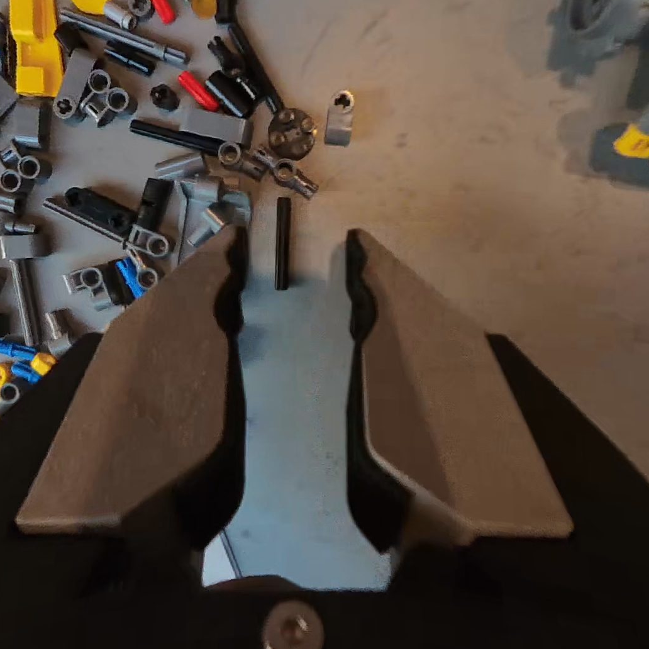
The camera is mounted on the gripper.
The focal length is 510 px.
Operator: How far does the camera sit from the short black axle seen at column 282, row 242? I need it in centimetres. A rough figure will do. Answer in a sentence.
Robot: The depth is 17 centimetres.
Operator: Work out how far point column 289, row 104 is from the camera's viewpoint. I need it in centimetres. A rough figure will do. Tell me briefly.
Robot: About 16 centimetres from the camera.
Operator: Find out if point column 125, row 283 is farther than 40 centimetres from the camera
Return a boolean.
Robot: False
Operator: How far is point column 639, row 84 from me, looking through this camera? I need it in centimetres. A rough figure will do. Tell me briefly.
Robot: Somewhere near 16 centimetres.
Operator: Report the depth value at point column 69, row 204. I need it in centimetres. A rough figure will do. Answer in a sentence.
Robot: It's roughly 16 centimetres from the lens.
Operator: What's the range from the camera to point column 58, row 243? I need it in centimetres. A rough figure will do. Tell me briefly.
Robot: Roughly 17 centimetres.
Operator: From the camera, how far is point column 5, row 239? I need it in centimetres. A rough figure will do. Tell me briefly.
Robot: Roughly 16 centimetres from the viewpoint.
